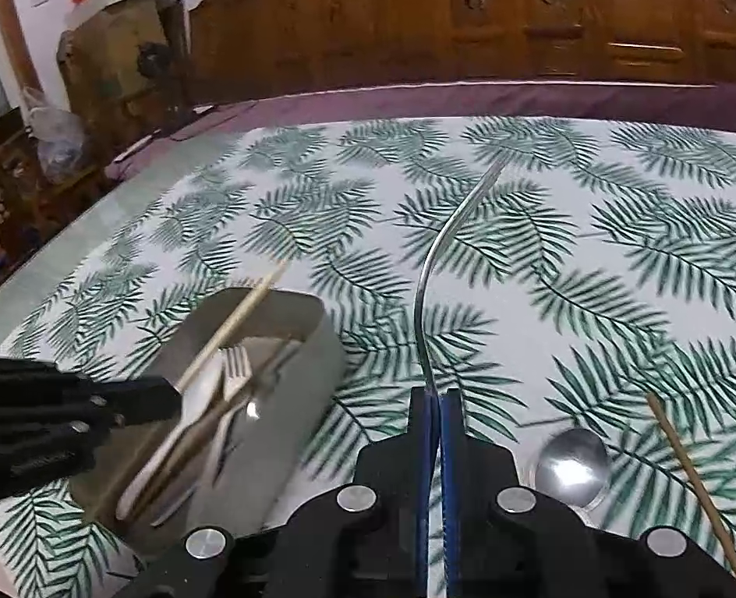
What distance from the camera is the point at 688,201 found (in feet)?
1.30

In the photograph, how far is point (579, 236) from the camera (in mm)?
399

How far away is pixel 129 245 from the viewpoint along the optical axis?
663 millimetres

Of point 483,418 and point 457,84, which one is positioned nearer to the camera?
point 483,418

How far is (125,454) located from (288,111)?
1.32m

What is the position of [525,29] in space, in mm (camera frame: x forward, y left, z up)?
(1111, -408, 740)

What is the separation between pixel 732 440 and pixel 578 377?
112 mm

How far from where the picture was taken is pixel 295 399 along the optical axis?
0.969 ft

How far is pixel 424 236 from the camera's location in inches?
18.29

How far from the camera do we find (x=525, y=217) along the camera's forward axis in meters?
0.44

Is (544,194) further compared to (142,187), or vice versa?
(142,187)

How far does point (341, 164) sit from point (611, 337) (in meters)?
0.47

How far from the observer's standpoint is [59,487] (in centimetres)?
32.8

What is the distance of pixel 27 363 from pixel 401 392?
23.7 cm

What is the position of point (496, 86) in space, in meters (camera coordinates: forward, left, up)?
(1.139, -0.324, 0.559)

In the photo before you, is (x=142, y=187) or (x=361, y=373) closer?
(x=361, y=373)

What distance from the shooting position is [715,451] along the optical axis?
215 mm

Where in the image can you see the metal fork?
(418, 306)

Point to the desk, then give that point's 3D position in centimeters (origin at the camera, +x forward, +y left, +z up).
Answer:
(709, 259), at (33.0, -28.5, 3.3)
